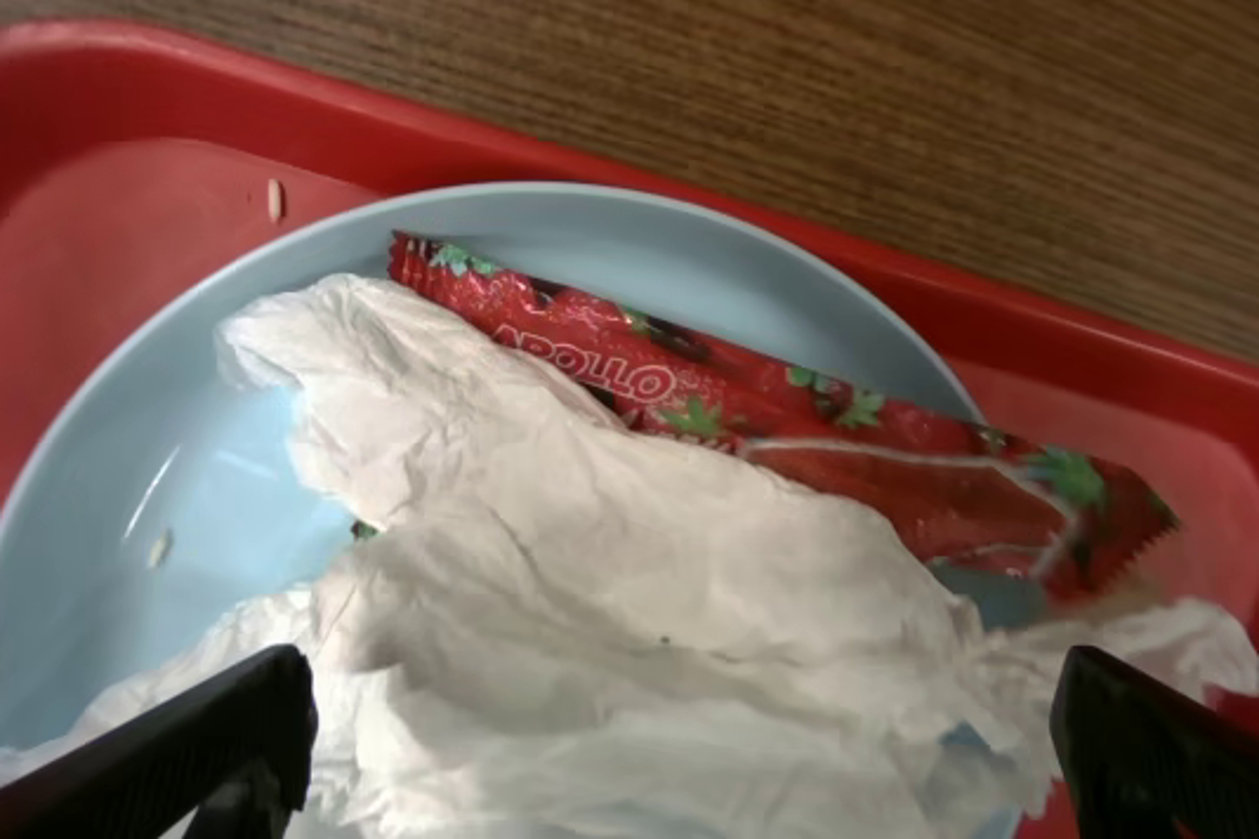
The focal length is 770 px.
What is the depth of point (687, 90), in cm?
14.5
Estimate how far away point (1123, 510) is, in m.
0.139
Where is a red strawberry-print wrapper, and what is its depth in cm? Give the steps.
Position in the image: (1000, 505)
Opposite edges: (492, 338), (1137, 551)
Span in pixels = √((1137 − 492)² + (551 − 338)²) = 679 px
Actual span ≈ 12.4 cm
Distance = focal length × actual span ÷ span in pixels = 770 × 12.4 ÷ 679 = 14.1 cm
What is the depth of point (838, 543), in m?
0.131
